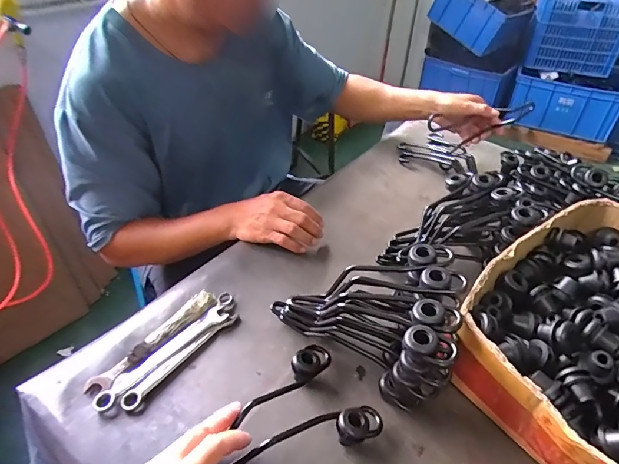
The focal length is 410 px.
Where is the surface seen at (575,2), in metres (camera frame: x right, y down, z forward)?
(1.455, -1.255, 2.145)

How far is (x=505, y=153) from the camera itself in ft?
2.560

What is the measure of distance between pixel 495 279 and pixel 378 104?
0.539m

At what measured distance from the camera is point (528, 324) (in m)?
0.427

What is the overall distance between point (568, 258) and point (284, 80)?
0.624m

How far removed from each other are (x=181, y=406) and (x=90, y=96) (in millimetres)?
459

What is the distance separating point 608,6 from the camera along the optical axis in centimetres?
210.6

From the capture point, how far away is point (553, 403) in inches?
13.76

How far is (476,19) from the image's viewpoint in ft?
7.333

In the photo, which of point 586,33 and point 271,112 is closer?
point 271,112

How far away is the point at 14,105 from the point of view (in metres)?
1.189

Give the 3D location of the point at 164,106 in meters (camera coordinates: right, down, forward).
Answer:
(-0.224, -0.194, 0.653)

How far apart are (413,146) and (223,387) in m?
0.621

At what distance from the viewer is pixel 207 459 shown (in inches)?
13.15

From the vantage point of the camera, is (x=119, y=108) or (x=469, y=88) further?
(x=469, y=88)

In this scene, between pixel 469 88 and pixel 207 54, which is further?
pixel 469 88

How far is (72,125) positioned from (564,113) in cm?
254.7

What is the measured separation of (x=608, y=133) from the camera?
90.83 inches

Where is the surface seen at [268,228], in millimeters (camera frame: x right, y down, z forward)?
(-60, -6, 623)

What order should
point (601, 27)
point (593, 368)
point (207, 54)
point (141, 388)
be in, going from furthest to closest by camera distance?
point (601, 27)
point (207, 54)
point (141, 388)
point (593, 368)

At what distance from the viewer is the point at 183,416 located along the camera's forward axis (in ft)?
1.450

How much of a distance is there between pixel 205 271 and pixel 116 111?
0.915 ft

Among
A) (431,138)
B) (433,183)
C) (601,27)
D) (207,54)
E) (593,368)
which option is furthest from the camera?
(601,27)
